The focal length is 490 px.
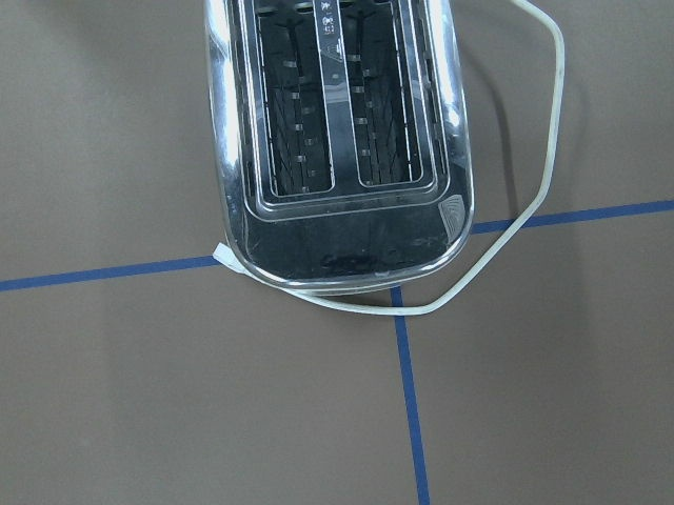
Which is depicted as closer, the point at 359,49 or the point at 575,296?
the point at 359,49

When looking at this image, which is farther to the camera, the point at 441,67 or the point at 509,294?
the point at 509,294

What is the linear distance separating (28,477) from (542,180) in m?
0.560

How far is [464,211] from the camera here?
284mm

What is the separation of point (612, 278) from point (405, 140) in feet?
0.897

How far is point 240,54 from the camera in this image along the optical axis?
306mm

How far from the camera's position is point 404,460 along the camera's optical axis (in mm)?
445

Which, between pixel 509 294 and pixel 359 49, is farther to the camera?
pixel 509 294

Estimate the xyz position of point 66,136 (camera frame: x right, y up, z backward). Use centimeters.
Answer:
(-27.2, 11.9, -49.0)

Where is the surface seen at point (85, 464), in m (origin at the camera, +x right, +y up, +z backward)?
(-0.234, -0.196, -0.454)

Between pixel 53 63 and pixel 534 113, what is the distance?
48.9cm

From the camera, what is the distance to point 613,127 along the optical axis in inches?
18.64

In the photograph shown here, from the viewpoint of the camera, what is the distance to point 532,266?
46.1 cm

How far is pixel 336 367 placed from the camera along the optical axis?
45.6cm

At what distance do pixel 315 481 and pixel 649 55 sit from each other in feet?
1.713

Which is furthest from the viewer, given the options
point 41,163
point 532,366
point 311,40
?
point 41,163

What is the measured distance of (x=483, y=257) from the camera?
0.460 meters

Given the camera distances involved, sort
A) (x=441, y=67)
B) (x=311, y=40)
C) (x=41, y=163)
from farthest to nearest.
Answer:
(x=41, y=163)
(x=311, y=40)
(x=441, y=67)

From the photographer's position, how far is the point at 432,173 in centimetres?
28.7

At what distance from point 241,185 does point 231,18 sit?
0.367 feet

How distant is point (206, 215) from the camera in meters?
0.477

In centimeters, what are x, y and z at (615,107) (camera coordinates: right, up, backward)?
(27.2, 14.3, -47.6)

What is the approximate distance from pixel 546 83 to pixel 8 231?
0.550 metres
